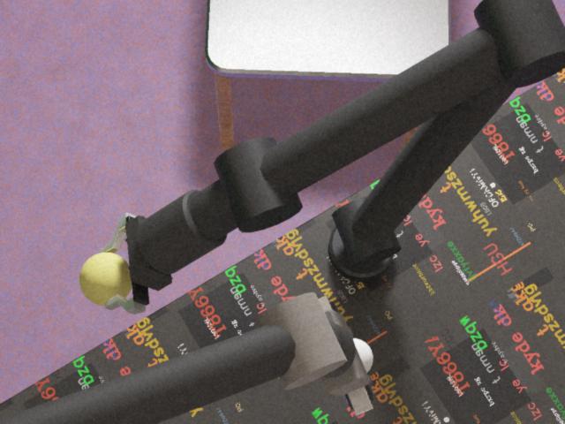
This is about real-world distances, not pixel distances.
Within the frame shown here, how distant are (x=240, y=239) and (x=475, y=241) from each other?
1010 millimetres

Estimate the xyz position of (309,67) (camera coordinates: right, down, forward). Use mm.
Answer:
(48, -256, 2256)

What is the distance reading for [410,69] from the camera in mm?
1140

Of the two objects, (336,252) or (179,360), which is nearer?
(179,360)

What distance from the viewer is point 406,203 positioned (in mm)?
1427

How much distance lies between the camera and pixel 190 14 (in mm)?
2782

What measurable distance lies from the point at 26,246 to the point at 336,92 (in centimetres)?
73.1

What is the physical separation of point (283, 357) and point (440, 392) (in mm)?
664

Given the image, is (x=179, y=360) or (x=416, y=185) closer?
(x=179, y=360)

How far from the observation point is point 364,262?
1.584 metres

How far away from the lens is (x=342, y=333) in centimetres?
111.6

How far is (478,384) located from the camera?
5.378 ft

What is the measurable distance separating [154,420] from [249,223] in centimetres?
30.5

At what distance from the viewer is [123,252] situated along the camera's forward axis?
2631 millimetres

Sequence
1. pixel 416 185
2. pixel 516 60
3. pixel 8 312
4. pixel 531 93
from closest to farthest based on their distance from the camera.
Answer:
pixel 516 60
pixel 416 185
pixel 531 93
pixel 8 312

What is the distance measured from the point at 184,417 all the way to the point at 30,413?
72.6 centimetres

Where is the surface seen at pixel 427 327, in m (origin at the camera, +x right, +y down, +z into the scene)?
(0.189, 0.150, 1.659)

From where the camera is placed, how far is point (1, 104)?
8.911ft

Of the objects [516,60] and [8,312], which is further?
[8,312]

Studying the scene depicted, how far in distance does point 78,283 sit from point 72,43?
0.532m

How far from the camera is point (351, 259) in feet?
5.168

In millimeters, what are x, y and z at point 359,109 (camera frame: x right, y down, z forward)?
(70, -93, 1155)

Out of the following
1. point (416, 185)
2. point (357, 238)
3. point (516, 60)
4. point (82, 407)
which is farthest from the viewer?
point (357, 238)
